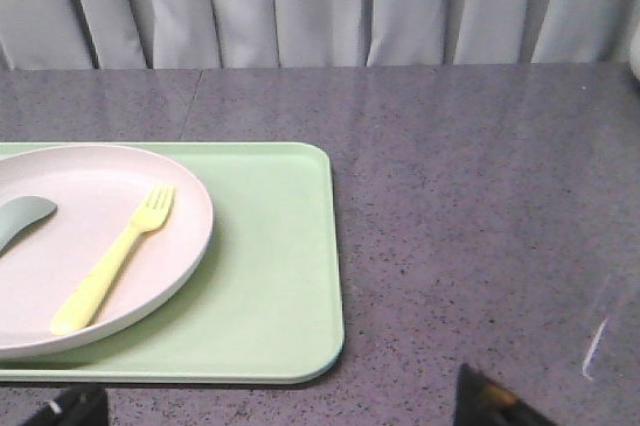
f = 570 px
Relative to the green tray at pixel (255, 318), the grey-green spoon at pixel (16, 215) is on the left in the image.
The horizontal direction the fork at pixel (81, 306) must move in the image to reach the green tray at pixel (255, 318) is right.
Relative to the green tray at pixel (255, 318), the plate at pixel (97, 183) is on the left in the image.
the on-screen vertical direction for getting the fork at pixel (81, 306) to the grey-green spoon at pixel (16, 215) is up
